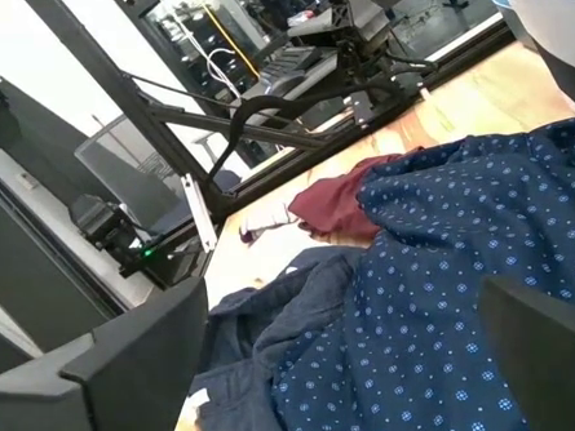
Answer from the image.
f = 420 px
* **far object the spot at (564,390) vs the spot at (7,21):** spot at (7,21)
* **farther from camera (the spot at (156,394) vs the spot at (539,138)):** spot at (539,138)
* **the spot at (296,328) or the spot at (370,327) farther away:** spot at (296,328)
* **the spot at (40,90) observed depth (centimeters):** 271.8
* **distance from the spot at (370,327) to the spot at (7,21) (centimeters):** 314.8
